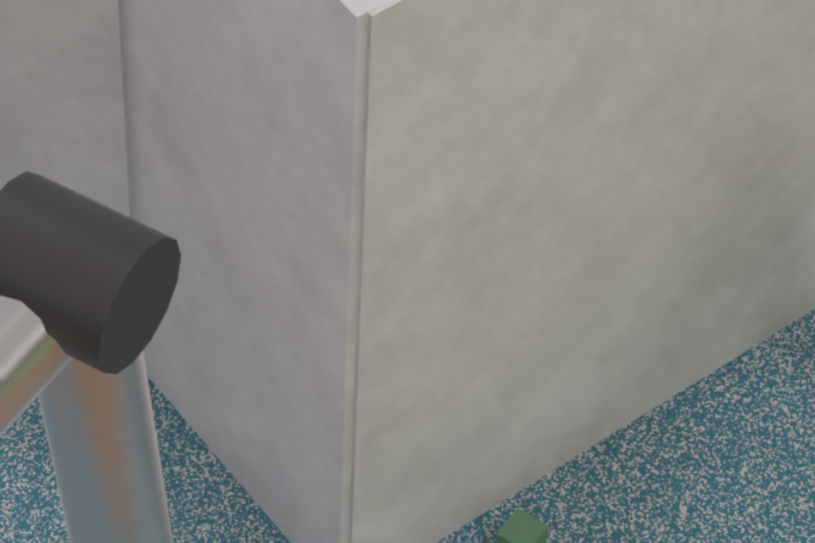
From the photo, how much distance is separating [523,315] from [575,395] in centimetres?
14.9

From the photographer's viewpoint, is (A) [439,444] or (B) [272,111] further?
(A) [439,444]

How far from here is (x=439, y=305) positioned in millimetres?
1998

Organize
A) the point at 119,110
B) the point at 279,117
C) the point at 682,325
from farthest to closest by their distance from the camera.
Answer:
the point at 682,325
the point at 119,110
the point at 279,117

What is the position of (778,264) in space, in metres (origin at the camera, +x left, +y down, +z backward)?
(-0.269, -0.005, -2.275)

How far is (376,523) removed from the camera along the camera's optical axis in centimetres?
214.7

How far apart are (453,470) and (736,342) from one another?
0.273 meters

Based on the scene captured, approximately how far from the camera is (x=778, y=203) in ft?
7.241

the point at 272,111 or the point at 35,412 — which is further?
the point at 35,412

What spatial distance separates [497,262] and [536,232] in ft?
0.105

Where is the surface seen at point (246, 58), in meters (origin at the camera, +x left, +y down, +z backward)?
(0.096, -0.127, -1.880)

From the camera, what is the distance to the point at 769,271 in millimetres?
2274

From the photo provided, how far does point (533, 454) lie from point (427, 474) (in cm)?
11.3

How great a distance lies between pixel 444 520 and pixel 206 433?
186 mm

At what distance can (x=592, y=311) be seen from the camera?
2.138 m

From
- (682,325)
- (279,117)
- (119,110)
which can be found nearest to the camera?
(279,117)

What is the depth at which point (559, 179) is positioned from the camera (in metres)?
1.986

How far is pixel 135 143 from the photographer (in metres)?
2.102

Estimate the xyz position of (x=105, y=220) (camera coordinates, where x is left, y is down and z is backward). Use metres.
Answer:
(0.154, -0.026, -1.608)

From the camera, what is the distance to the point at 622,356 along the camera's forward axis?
2.215 meters

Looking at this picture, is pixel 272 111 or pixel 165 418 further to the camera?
pixel 165 418

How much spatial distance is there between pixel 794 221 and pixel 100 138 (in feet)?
1.650

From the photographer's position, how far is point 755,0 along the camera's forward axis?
199.0cm
